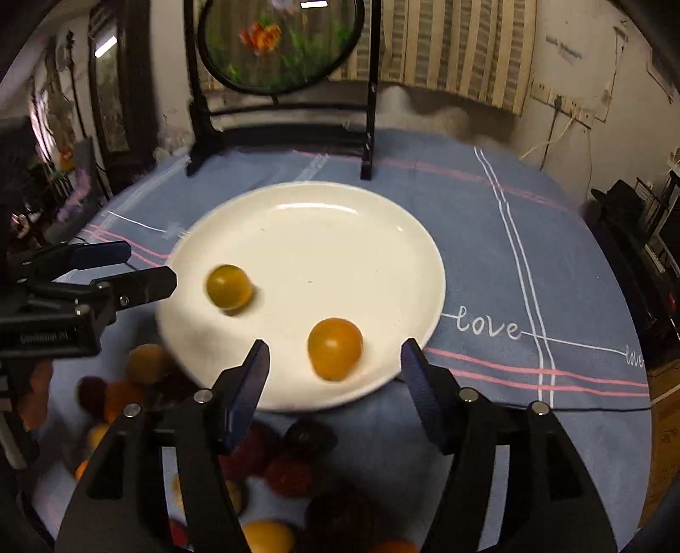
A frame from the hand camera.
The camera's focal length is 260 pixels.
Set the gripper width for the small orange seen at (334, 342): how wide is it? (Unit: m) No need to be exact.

0.04 m

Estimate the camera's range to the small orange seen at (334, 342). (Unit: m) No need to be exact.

0.16 m

